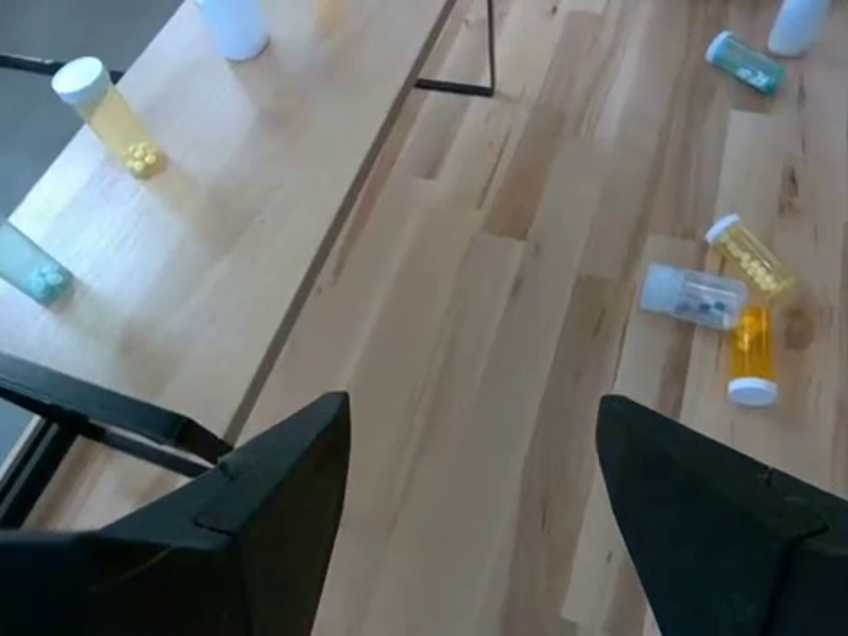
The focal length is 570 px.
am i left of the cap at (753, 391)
yes
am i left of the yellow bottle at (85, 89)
no
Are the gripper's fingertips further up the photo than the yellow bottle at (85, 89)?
no
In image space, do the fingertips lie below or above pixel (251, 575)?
above
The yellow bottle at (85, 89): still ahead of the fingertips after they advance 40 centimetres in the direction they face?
no
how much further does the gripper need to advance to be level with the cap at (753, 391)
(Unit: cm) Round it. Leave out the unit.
22
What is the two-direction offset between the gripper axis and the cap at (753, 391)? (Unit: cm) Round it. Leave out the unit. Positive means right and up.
19, -10
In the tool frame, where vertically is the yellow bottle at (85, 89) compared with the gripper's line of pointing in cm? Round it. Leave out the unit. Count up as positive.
7
